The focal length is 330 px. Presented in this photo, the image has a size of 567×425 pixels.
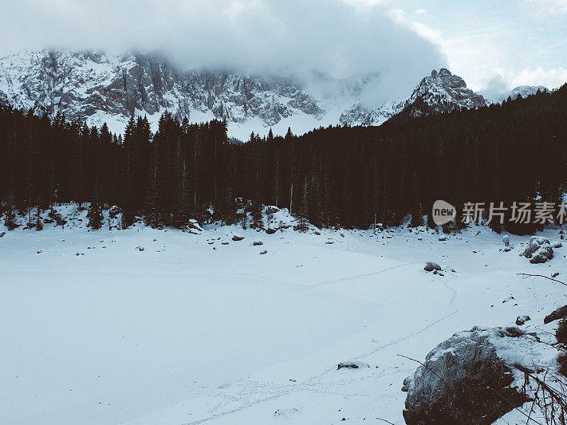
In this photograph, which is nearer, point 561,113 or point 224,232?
point 224,232

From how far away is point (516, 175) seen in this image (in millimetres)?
52754

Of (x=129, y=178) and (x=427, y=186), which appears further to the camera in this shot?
(x=427, y=186)

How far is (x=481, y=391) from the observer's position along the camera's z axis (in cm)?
430

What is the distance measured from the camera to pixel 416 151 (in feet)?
209

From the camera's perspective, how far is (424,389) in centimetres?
485

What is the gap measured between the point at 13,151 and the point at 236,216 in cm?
3401

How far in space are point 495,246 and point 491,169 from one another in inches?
930

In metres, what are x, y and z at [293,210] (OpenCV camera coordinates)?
(1.56, -0.27, 52.95)

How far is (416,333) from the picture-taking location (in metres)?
11.7

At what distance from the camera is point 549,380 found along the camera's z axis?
3.43 meters

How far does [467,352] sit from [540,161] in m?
64.3

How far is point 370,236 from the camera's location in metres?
49.6

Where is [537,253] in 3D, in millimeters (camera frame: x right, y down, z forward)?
(16992, 2771, 21899)

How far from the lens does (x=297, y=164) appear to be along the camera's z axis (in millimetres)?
57617

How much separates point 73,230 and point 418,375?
151 feet

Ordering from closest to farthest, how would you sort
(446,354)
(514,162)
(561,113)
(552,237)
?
(446,354) → (552,237) → (514,162) → (561,113)

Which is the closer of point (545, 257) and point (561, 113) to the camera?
point (545, 257)

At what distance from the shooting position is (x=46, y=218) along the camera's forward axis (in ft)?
146

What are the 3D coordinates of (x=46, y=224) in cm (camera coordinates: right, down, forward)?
(-3049, 153, 4346)

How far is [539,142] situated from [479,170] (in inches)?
428

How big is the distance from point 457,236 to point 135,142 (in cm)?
5246

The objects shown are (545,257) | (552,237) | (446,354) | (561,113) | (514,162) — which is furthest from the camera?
(561,113)
